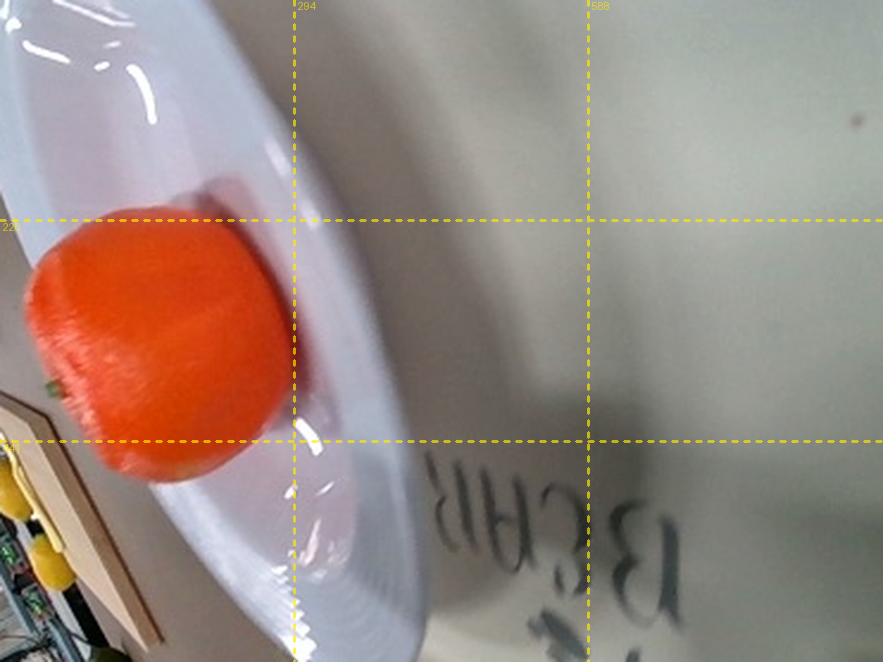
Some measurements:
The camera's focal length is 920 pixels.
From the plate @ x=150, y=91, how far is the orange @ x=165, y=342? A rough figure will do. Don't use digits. Three inches.
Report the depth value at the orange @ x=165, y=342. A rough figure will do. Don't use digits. Nine inches.
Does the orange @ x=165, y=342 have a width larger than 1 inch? Yes.
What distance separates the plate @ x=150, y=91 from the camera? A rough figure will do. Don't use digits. Ten inches.
